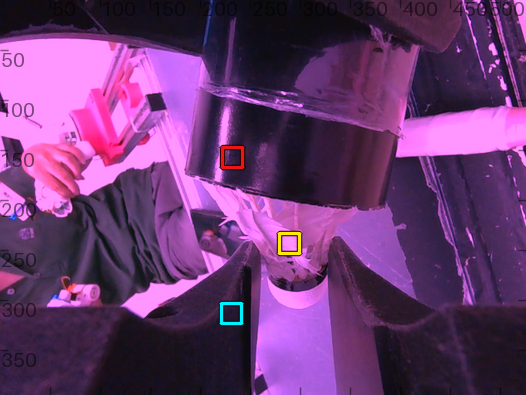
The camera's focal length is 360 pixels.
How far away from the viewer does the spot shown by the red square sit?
3.7 inches.
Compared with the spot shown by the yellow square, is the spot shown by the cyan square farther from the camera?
No.
